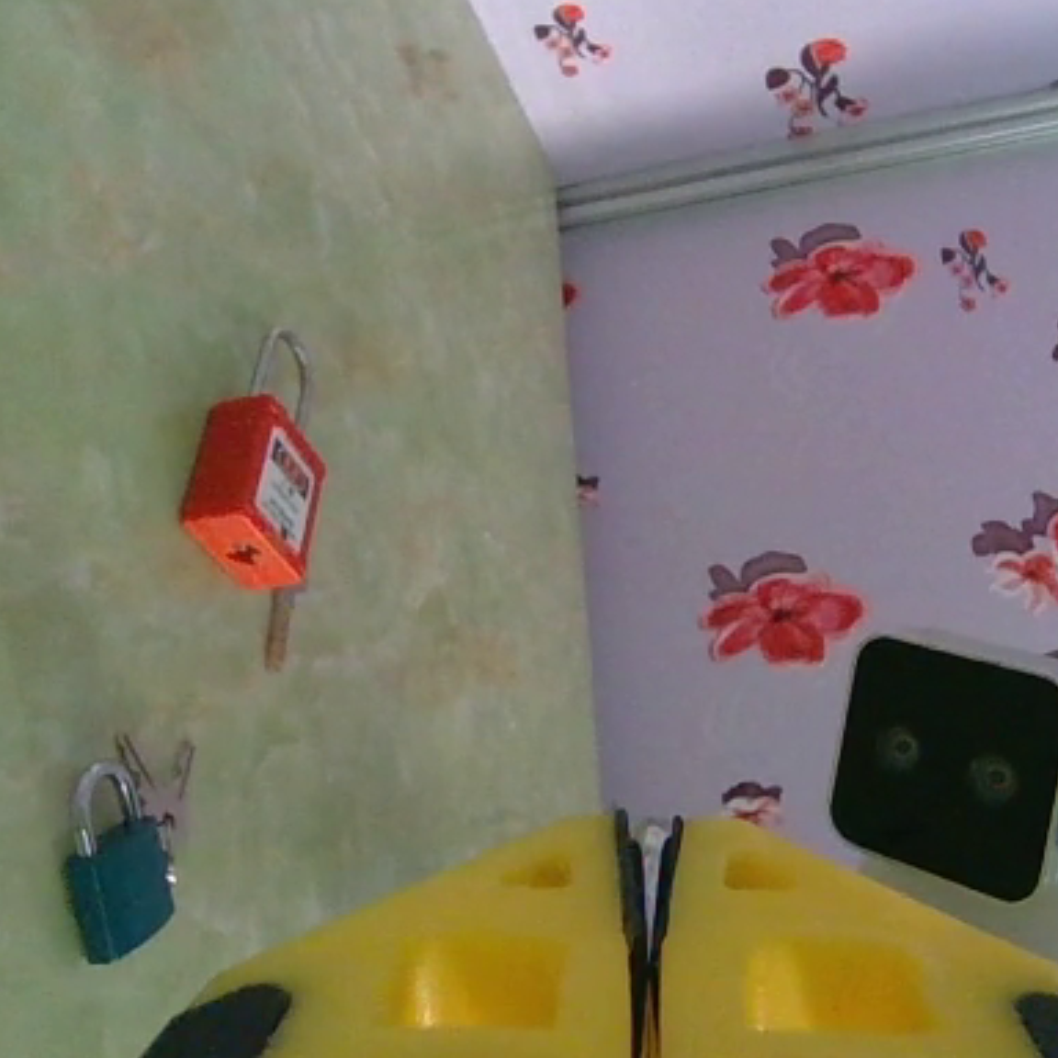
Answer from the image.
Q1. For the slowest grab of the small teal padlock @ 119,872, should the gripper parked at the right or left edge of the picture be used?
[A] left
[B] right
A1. [B] right

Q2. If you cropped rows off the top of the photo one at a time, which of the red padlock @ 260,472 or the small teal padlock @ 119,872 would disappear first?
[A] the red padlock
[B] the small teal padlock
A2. [A] the red padlock

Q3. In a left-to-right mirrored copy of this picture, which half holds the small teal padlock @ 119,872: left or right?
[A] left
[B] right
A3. [B] right

